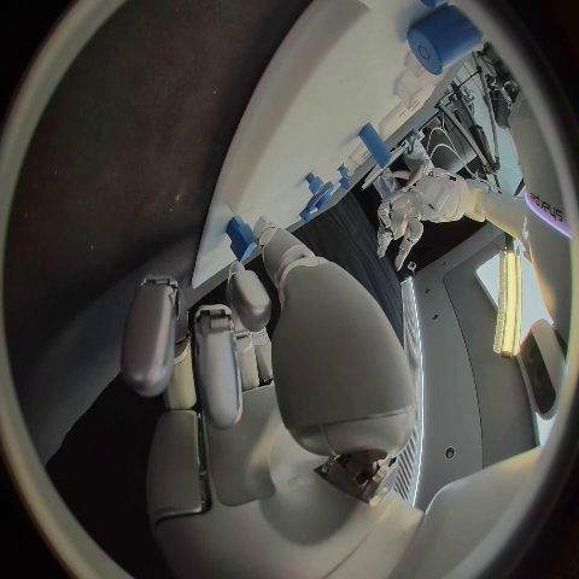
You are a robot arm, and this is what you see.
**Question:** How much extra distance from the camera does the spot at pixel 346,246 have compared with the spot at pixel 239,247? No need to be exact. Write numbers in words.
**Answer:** One hundred forty-five centimetres.

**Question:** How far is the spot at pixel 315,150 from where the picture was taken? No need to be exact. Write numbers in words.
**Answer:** Ten centimetres.

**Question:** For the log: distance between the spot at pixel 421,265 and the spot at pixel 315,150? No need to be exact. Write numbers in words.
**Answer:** Three hundred fifty-nine centimetres.

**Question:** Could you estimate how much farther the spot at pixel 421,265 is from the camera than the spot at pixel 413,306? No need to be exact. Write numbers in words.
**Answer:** Forty-four centimetres.

